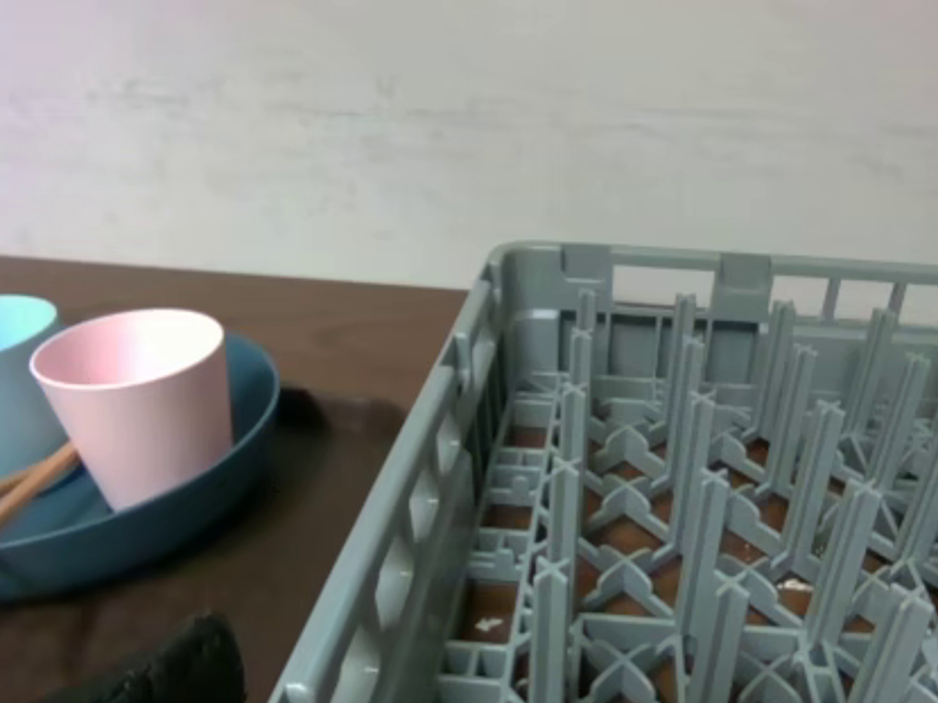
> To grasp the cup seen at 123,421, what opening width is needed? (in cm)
7.2
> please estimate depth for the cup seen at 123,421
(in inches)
12.1
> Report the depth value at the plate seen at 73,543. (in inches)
11.2
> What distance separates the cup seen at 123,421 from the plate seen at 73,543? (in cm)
5.3
